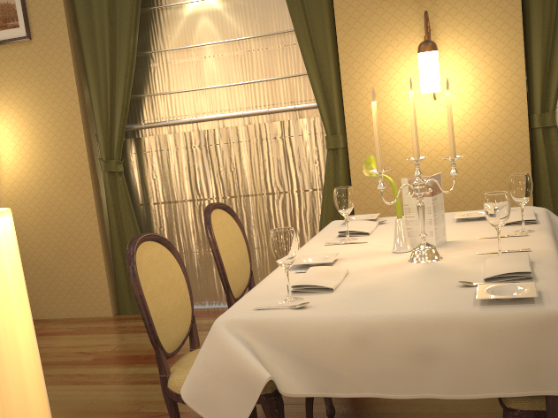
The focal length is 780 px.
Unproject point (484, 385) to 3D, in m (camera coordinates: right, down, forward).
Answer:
(0.56, 0.48, 2.13)

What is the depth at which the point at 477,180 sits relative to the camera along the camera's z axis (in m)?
4.82

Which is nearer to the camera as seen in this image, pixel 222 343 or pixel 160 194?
pixel 222 343

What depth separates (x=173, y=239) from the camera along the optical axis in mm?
5617

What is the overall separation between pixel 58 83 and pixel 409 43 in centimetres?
241

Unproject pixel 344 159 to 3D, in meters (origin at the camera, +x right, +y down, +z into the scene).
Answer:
(0.42, -0.31, 5.04)

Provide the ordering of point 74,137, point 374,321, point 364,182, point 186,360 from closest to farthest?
point 374,321 → point 186,360 → point 364,182 → point 74,137

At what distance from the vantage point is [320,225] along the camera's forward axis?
5.19m

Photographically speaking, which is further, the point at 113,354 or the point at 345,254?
the point at 113,354

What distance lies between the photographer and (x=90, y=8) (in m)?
5.34

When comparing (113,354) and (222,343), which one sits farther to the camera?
(113,354)

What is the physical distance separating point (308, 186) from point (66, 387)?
207cm

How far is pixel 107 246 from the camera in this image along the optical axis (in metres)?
5.65

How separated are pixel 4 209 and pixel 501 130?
4.70 m

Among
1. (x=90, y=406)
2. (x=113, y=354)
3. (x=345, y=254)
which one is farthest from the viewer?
(x=113, y=354)

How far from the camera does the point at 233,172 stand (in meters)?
5.43

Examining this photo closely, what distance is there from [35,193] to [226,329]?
3751 millimetres

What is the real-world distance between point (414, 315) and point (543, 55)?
2.97 m

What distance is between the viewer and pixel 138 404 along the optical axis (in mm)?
3801

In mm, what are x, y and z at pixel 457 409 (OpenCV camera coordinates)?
(760, 855, 3325)

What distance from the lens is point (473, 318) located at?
2.11 meters

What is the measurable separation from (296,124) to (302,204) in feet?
1.77

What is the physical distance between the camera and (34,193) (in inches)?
222
